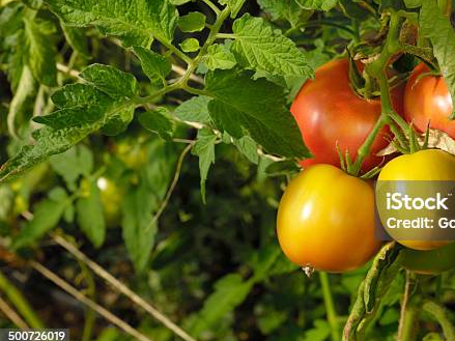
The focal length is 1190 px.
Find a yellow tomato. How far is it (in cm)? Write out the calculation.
Position in the image: (328, 220)
Opposite edges: (309, 167), (346, 271)
Size in the image = √((346 - 309)² + (271 - 167)²) = 110 px
Real size ≈ 5.8 cm
Depth = focal length · real size / size in the image = 1190 · 5.8 / 110 = 62.7 cm
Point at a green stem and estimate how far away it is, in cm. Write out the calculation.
Position in the image: (384, 88)
Opposite edges: (357, 173), (396, 16)
Size in the image = √((396 - 357)² + (173 - 16)²) = 162 px
Real size ≈ 8.6 cm
Depth = focal length · real size / size in the image = 1190 · 8.6 / 162 = 63.2 cm
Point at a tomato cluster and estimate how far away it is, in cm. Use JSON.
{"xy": [343, 130], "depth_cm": 64.2}
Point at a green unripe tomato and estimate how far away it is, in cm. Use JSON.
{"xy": [432, 259], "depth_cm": 66.1}
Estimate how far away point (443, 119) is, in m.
0.616
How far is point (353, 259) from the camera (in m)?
0.635
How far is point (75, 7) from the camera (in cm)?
58.2
